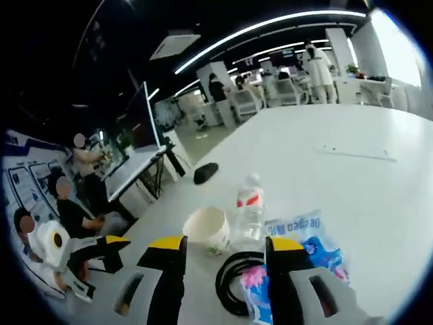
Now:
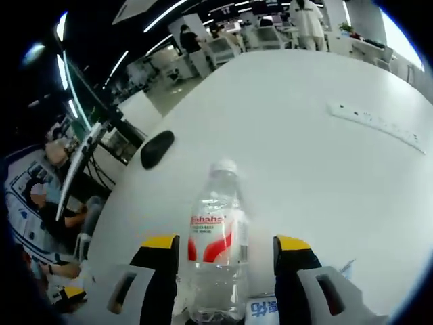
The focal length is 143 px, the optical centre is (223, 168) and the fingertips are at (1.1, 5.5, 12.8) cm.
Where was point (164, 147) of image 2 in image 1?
[211, 172]
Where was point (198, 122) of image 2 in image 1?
[235, 159]
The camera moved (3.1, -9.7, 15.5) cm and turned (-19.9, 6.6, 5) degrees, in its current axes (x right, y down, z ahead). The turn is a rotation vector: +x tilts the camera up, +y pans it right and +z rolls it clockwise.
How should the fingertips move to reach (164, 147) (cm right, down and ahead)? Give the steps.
In image 1: (211, 172)
Lens distortion: too large to triangulate
Depth by eye ≈ 28.5 cm
Right of the camera ≈ -12.7 cm
Down from the camera ≈ -4.4 cm
Offset = (right, down, depth) - fingertips = (-12.7, -4.4, 28.5) - (1.1, 5.5, 12.8) = (-13.8, -9.9, 15.7) cm
Would closing now pinch that exact spot? no
